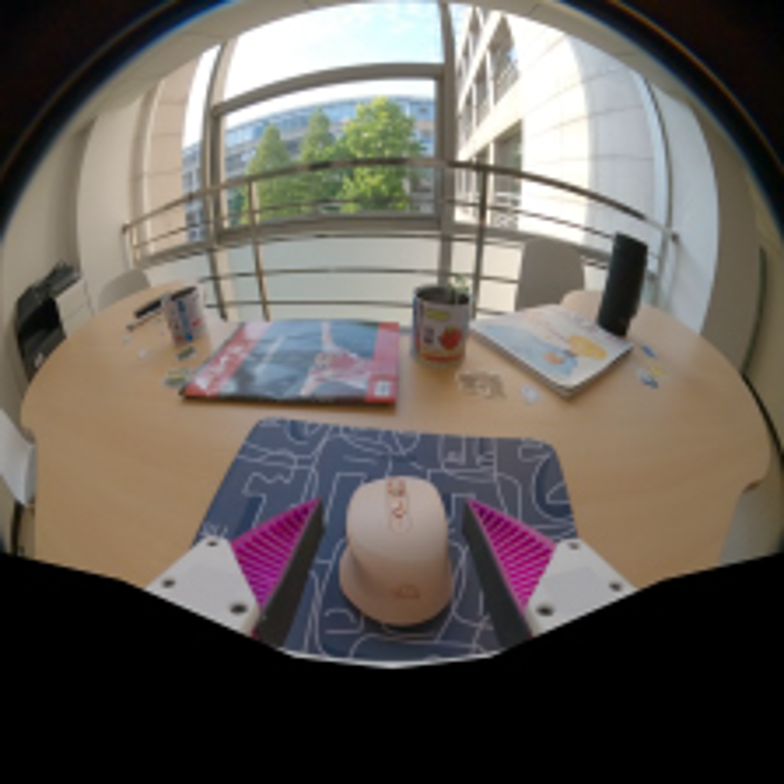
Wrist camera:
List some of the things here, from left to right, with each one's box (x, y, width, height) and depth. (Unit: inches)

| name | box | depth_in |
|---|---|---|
| tin can | [161, 287, 45, 59] | 16.7 |
| red magazine | [182, 318, 217, 84] | 15.6 |
| dark blue mouse pad | [196, 420, 382, 242] | 10.2 |
| beige computer mouse | [340, 476, 112, 150] | 5.8 |
| tin can | [413, 284, 59, 84] | 13.9 |
| white book | [469, 304, 165, 92] | 16.3 |
| white chair | [514, 238, 70, 74] | 44.2 |
| black cylindrical speaker | [598, 234, 50, 102] | 17.2 |

